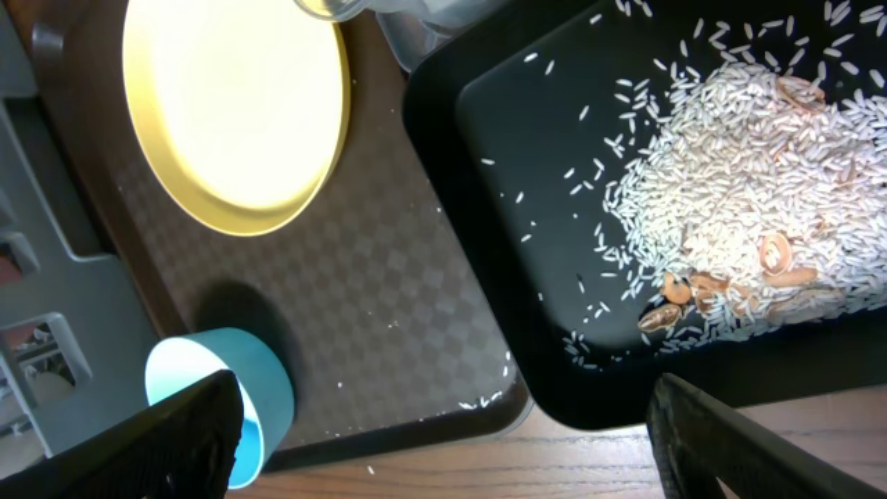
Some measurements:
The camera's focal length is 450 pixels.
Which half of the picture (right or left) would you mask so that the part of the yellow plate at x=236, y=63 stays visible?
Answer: right
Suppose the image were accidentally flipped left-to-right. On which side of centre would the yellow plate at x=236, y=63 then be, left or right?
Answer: right
